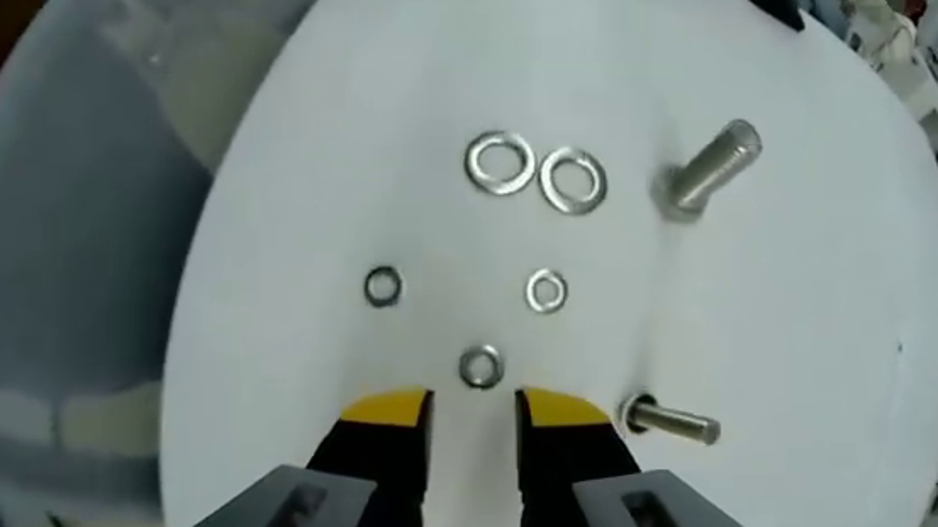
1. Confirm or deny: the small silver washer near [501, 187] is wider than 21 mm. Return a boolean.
true
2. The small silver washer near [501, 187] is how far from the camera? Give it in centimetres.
16.9 cm
